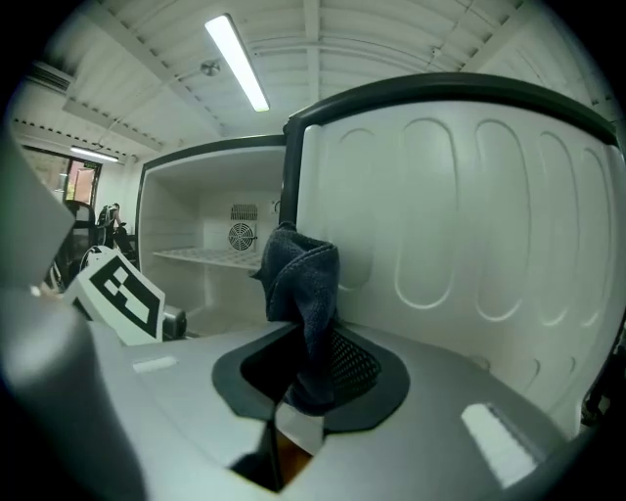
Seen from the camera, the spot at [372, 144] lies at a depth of 11 centimetres.
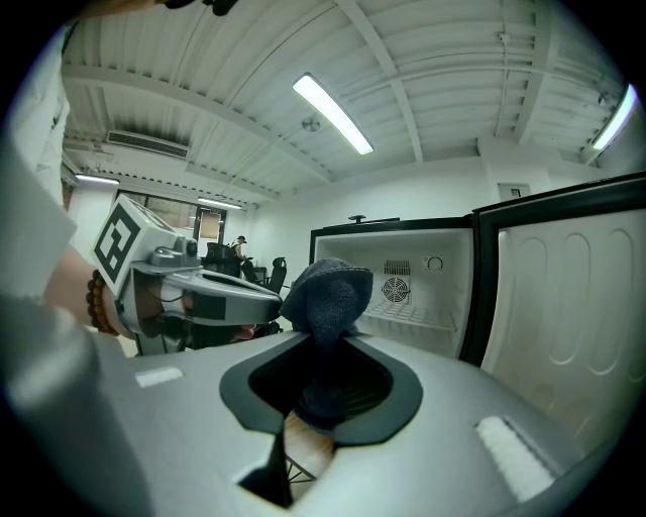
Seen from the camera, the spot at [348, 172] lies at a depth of 283 centimetres.
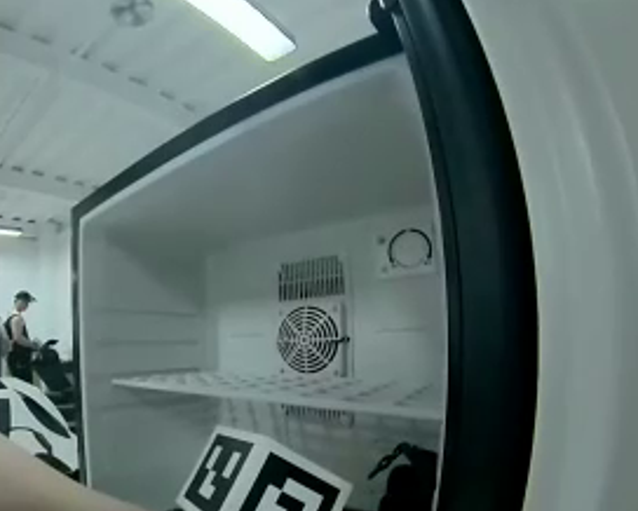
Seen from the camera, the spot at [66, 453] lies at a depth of 82 centimetres.
